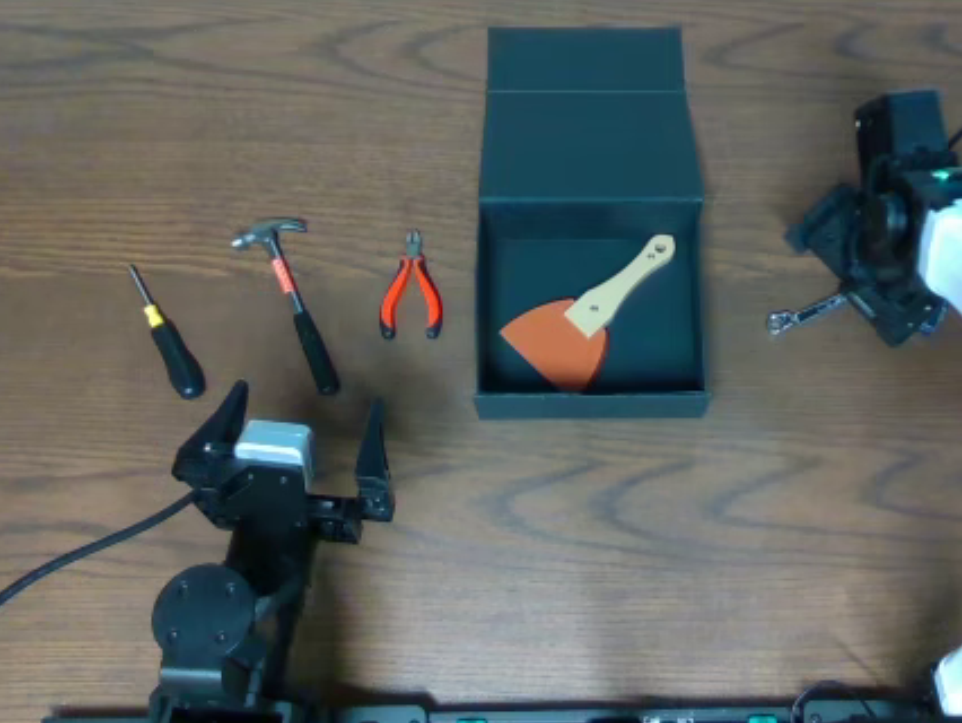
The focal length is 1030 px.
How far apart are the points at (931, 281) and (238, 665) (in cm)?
47.8
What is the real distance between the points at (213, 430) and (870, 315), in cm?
51.1
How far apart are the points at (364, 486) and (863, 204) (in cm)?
45.4
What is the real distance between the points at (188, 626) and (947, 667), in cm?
47.8
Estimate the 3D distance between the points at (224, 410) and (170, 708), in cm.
19.7
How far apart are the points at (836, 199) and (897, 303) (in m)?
0.102
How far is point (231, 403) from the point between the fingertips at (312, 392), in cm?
5.7
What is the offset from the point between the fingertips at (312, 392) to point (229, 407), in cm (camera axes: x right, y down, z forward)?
-5.0, 1.0, -3.1
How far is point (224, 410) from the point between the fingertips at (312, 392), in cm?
6.3
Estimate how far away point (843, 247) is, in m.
0.837
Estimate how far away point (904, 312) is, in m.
0.832
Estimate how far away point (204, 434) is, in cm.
70.2
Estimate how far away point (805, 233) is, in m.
0.865
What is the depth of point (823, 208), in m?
0.861
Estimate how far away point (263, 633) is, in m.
0.611
